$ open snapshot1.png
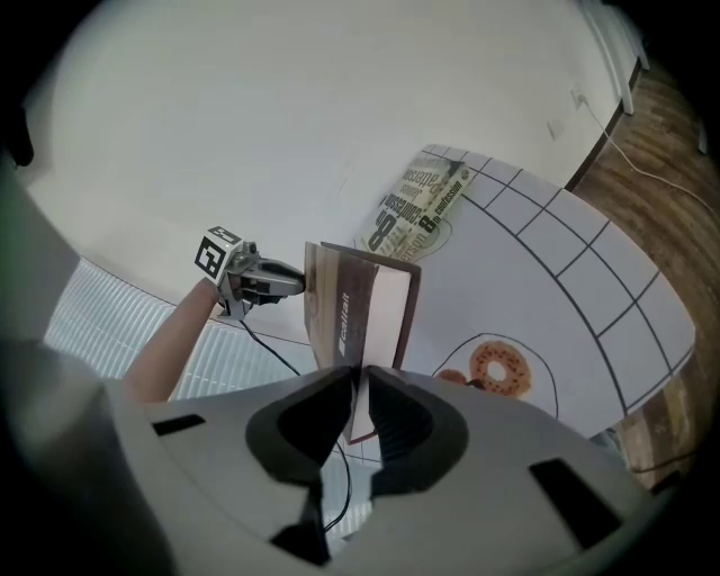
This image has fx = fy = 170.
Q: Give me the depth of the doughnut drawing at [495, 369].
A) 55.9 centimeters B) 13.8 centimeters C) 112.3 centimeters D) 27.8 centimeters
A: B
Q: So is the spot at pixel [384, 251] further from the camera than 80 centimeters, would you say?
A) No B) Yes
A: A
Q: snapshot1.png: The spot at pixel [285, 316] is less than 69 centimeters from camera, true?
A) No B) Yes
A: B
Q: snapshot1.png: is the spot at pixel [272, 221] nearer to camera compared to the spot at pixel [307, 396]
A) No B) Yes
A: A
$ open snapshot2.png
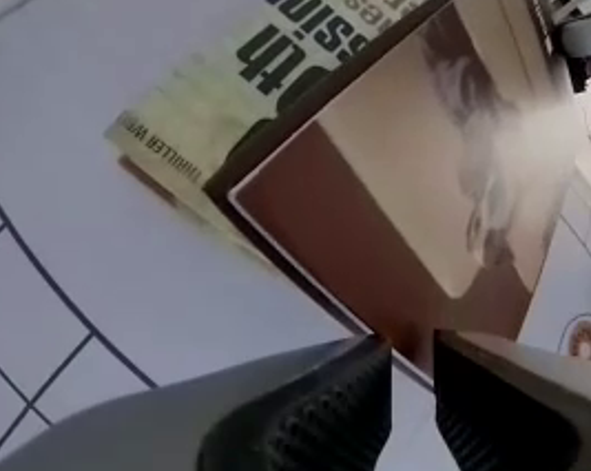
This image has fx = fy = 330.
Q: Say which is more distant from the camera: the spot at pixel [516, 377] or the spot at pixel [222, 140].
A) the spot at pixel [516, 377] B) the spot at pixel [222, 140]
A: B
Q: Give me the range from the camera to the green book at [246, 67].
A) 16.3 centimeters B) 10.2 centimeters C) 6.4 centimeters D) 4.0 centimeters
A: A
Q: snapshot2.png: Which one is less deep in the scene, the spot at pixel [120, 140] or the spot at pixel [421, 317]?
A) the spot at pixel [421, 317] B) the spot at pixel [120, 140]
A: A
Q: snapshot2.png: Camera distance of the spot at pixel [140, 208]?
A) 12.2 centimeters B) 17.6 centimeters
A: B
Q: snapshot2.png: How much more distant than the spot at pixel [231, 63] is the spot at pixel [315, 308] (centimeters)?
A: 3.0 centimeters.
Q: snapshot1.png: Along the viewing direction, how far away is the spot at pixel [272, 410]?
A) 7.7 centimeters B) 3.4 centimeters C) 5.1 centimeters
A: C
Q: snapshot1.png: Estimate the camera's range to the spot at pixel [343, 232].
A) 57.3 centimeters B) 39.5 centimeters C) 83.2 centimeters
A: A
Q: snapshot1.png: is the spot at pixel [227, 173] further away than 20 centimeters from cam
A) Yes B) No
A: A
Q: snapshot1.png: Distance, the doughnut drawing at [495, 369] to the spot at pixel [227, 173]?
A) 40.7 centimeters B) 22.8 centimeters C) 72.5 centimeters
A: C
